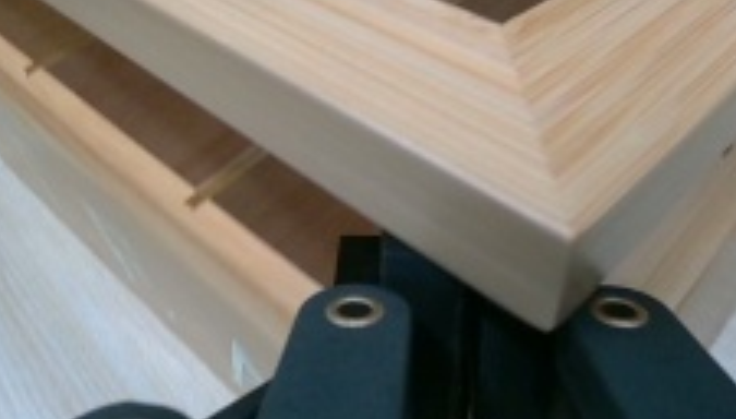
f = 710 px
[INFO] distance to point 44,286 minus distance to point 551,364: 0.15 meters
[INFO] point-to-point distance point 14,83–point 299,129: 0.12 meters
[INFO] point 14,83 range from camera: 0.17 meters
